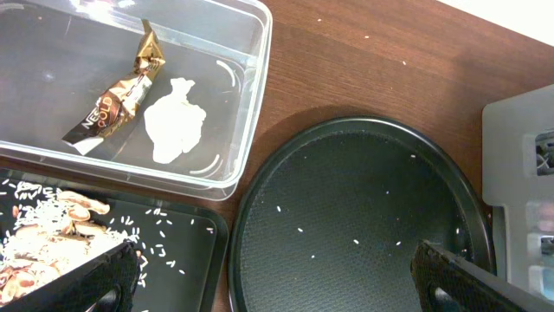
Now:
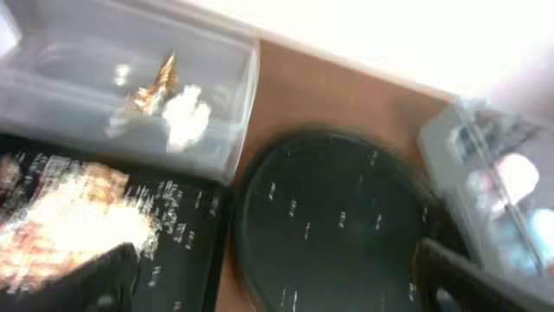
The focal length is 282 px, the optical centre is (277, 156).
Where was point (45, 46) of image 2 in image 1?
out of view
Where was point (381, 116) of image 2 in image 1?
[437, 88]
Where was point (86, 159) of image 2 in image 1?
[60, 186]
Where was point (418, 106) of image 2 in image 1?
[495, 65]
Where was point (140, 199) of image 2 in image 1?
[124, 234]
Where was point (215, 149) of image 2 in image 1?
[210, 161]
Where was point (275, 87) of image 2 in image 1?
[297, 51]
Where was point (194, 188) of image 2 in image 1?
[184, 216]
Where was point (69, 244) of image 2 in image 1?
hidden
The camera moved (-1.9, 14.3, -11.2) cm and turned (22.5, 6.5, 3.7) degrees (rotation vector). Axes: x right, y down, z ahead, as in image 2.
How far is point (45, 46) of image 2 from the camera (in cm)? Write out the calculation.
Match in image 1: out of view, so can't triangulate
Depth ≈ 40.2 cm
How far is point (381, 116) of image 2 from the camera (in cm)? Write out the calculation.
Match in image 1: (437, 88)
Lens distortion: small
With the camera's turn undone = (437, 88) rotated by (-22.5, -6.5, -3.7) degrees = (393, 193)
Shift in y = 193 - 116 = 77 px
Pixels from centre = 193 - 156 = 37 px
Depth = (focal length × move down - pixels from centre × move ahead) / shift = (282 × 14.3 - 37 × (-11.2)) / 77 = (4032.6 - (-414.4)) / 77 = 4447 / 77 = 57.8 cm
